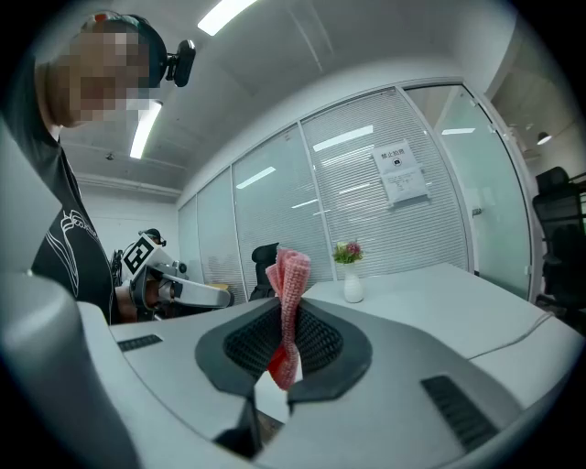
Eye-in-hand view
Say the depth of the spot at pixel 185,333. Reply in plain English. By my estimate, the spot at pixel 185,333 is 4.6 cm from the camera.
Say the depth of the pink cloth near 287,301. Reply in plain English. By my estimate, the pink cloth near 287,301 is 9.5 cm from the camera.
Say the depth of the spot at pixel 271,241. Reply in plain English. By my estimate, the spot at pixel 271,241 is 148.6 cm from the camera.
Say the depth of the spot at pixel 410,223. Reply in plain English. By my estimate, the spot at pixel 410,223 is 85.4 cm from the camera.
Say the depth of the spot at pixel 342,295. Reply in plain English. By my estimate, the spot at pixel 342,295 is 76.1 cm from the camera.
